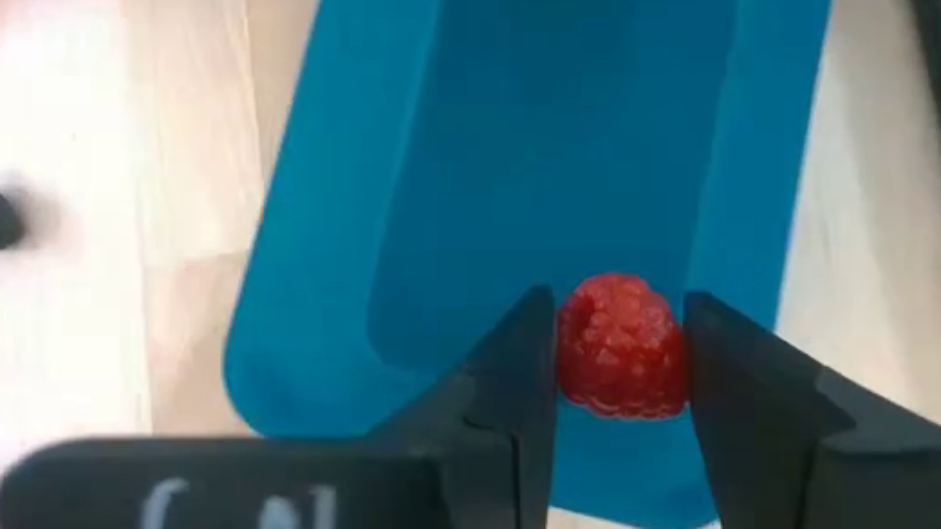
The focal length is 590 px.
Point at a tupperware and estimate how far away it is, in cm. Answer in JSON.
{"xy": [571, 102], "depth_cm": 21.6}
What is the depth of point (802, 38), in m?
0.160
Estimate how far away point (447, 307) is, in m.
0.209
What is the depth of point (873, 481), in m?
0.047
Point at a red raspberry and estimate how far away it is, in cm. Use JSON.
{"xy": [618, 345], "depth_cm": 9.5}
